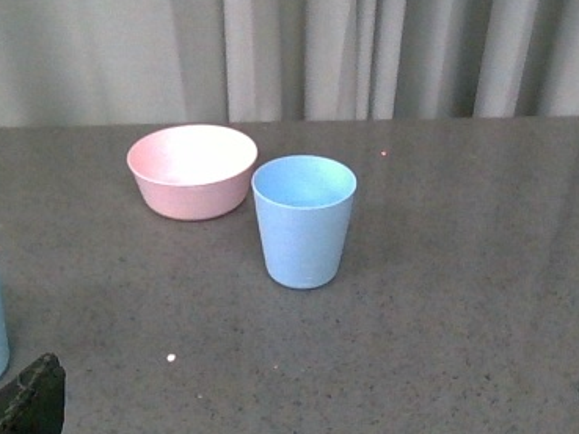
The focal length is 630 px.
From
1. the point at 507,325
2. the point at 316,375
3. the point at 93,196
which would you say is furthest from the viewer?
the point at 93,196

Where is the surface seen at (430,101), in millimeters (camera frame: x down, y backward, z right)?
(-141, -765, 171)

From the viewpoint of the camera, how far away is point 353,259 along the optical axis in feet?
1.689

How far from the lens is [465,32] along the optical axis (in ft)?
2.413

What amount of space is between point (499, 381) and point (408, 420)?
2.81 inches

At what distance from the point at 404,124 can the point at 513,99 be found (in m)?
0.136

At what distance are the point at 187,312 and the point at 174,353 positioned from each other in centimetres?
4.2

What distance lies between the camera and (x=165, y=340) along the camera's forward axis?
431mm

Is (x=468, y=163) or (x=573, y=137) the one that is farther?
(x=573, y=137)

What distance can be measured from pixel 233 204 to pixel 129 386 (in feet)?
0.712

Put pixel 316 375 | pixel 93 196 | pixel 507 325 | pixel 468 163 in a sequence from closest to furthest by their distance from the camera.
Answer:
pixel 316 375
pixel 507 325
pixel 93 196
pixel 468 163

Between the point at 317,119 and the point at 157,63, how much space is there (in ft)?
0.650

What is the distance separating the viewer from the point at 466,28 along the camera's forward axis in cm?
73.4

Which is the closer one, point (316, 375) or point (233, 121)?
point (316, 375)

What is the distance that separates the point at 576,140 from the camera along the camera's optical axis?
0.714 m

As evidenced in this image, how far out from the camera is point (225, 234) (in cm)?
54.3

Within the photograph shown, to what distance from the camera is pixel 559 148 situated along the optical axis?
698 mm

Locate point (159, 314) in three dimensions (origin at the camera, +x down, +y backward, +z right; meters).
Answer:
(0.071, -0.454, -0.096)

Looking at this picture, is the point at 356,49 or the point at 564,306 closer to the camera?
the point at 564,306

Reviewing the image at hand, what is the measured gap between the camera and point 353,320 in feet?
1.487

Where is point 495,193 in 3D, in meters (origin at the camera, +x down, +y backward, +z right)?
(-0.023, -0.611, 0.199)

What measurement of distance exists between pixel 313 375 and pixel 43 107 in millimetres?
518

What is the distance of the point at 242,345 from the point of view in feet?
1.407
